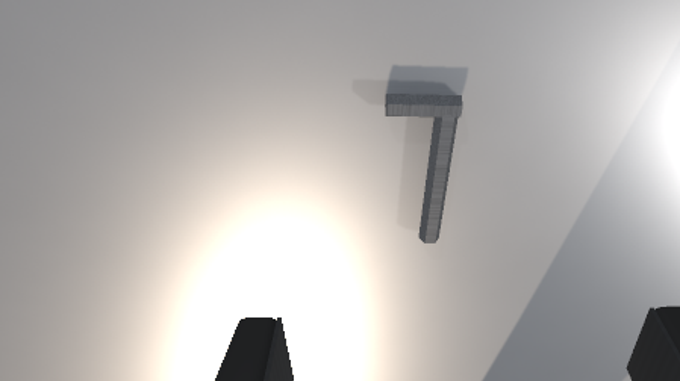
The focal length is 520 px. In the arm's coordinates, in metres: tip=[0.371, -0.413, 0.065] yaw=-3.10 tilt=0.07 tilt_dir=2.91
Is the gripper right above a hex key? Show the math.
Hex key: pixel (438, 150)
Where the gripper would land: (413, 130)
Offset right in the image ≈ 0.008 m
Offset up in the image ≈ -0.004 m
Image right, in the arm's axes = (cos(yaw), sin(yaw)) = (cos(-3.10), sin(-3.10)) = (-0.999, -0.042)
Image up, in the arm's axes = (-sin(yaw), cos(yaw)) = (0.042, -0.999)
Move = offset right · image right + offset up · image up = 0.008 · (-0.999, -0.042) + (-0.004) · (0.042, -0.999) = (-0.008, 0.004) m
Target = tip + move = (0.371, -0.413) + (-0.008, 0.004) = (0.363, -0.409) m
Length of the move = √((-0.008)² + 0.004²) = 0.009 m
Lined up (within 0.02 m)? 0.009 < 0.02, so yes
